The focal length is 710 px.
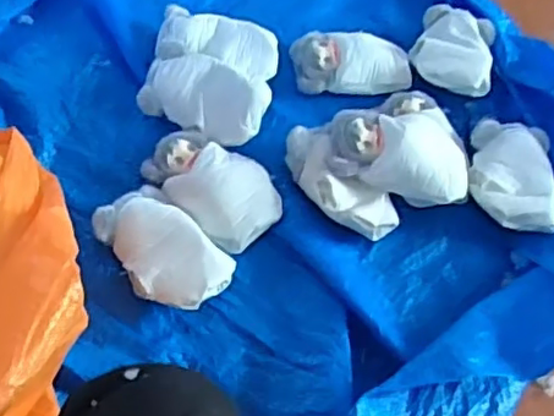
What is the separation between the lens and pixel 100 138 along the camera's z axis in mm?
991

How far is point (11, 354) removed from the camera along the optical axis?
553 mm

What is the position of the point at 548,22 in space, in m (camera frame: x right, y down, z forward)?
(0.461, -0.320, 1.320)

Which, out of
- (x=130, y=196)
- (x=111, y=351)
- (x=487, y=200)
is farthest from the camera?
(x=487, y=200)

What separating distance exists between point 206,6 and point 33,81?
318 mm

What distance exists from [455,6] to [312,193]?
0.483 m

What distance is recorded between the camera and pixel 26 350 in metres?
0.558

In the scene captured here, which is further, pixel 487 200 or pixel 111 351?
pixel 487 200

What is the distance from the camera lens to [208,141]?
3.265 feet

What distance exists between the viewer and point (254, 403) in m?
0.836

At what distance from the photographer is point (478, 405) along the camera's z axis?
85.8 cm

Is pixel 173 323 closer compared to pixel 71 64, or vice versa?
pixel 173 323

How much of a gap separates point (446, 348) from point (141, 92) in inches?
20.83

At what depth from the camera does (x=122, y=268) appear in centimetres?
89.2

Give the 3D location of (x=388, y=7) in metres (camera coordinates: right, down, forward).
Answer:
(0.176, -0.327, 1.211)

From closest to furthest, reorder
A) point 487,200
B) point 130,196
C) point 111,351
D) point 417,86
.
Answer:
1. point 111,351
2. point 130,196
3. point 487,200
4. point 417,86

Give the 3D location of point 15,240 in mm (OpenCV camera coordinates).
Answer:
(-245, 30, 637)

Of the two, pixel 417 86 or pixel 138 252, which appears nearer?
pixel 138 252

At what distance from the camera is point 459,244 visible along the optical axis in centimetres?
102.2

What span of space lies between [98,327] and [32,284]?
0.838ft

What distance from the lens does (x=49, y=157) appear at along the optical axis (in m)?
0.956

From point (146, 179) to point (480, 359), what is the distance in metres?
0.474

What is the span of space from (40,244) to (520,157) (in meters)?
0.685
